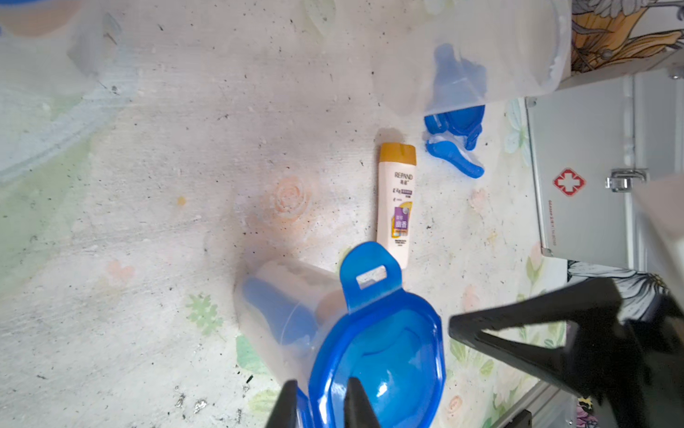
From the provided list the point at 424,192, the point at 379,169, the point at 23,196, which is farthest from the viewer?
the point at 424,192

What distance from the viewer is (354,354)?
135mm

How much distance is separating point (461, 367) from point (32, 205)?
48.4cm

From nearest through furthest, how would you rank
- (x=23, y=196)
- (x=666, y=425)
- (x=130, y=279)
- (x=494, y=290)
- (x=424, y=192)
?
(x=666, y=425)
(x=23, y=196)
(x=130, y=279)
(x=424, y=192)
(x=494, y=290)

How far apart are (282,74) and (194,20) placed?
0.072 m

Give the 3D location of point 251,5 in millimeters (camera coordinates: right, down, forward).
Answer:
(-72, -154, 248)

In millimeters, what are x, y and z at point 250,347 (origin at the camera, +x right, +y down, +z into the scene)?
(-78, 106, 261)

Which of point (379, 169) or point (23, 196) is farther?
point (379, 169)

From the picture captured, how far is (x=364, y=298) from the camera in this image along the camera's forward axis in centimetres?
14.1

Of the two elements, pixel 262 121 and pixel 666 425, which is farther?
pixel 262 121

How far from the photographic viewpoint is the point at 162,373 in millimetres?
222

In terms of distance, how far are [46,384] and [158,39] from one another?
8.73 inches

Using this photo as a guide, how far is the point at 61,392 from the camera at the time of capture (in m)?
0.189

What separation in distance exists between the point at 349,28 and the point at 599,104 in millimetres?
351

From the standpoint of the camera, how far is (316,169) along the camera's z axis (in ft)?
0.953

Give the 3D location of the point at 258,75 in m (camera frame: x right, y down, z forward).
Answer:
(-0.068, -0.105, 0.254)

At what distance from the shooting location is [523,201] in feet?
1.685

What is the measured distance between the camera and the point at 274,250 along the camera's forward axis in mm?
270

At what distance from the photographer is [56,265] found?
18.5cm

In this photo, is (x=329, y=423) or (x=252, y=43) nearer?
(x=329, y=423)

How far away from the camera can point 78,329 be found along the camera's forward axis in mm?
192

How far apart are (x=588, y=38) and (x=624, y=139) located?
28.8 cm

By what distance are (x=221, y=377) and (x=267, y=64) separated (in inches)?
9.54
